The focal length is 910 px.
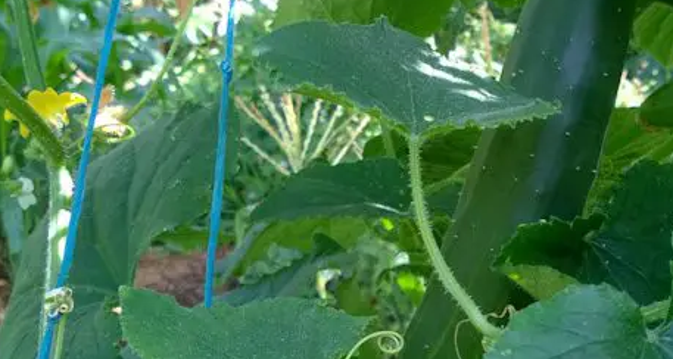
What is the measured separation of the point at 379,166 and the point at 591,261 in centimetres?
18

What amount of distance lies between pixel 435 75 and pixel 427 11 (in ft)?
0.88

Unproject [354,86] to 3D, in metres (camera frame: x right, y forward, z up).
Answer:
(0.01, 0.47, 0.05)

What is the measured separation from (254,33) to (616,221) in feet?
9.81

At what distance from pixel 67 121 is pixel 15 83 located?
1028 mm

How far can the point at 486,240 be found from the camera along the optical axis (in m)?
0.51

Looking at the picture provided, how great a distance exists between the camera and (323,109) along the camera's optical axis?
10.4 ft

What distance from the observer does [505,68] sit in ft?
1.85

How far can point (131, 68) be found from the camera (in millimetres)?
2161

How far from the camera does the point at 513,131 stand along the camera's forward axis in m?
0.53

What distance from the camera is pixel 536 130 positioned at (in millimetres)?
520

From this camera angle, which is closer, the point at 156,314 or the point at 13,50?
the point at 156,314

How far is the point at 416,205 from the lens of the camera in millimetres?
450

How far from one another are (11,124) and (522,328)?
4.19ft

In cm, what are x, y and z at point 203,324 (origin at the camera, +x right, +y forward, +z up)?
(-6, 42, -7)

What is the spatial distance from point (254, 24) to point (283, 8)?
124 inches

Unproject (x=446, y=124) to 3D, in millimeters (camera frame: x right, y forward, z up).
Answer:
(55, 446, 27)

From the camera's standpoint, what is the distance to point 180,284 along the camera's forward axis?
2780mm

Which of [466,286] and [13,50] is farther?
[13,50]

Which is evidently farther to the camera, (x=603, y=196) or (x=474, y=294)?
(x=603, y=196)

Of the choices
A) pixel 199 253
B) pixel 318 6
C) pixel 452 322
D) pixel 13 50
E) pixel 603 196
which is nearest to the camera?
pixel 452 322

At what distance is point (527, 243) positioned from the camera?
45 cm

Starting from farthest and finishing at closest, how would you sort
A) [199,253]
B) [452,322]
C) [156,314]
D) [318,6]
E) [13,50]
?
1. [199,253]
2. [13,50]
3. [318,6]
4. [452,322]
5. [156,314]
